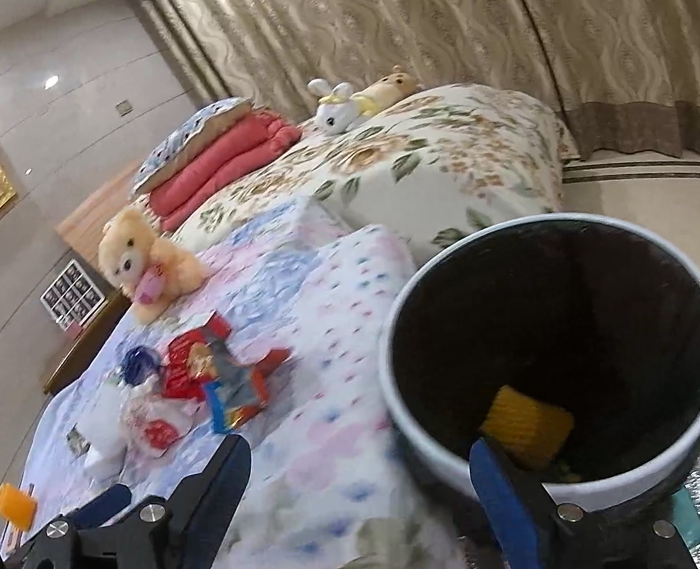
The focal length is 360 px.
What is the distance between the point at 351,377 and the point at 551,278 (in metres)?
0.17

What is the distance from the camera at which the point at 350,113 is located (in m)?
1.00

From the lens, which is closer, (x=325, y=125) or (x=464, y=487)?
(x=464, y=487)

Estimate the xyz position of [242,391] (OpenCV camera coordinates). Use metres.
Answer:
(-0.082, 0.079, 0.256)

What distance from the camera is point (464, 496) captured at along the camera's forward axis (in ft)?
0.47

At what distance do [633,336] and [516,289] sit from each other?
0.10 m

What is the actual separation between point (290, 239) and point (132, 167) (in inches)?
62.57

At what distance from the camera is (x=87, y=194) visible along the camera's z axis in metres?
1.45

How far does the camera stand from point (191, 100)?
78.56 inches

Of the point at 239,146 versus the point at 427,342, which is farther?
the point at 239,146

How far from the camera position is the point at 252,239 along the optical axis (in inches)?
25.63

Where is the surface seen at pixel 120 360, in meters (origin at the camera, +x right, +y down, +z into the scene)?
(-0.428, 0.123, 0.565)

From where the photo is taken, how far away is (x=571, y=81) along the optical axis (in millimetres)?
1151

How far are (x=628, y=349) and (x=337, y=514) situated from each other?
0.808ft

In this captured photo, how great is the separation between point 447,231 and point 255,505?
0.53 metres

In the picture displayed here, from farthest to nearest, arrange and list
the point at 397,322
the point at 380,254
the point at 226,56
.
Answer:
1. the point at 226,56
2. the point at 380,254
3. the point at 397,322

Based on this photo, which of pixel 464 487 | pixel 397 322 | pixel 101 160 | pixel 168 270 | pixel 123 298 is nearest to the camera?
pixel 464 487

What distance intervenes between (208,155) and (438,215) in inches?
36.93

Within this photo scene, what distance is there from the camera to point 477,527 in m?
0.15

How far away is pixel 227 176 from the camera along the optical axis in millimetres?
1188

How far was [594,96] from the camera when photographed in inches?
45.39

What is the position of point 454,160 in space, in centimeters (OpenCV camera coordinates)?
(17.6, -21.8, 58.1)

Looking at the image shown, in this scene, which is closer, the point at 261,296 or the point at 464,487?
the point at 464,487
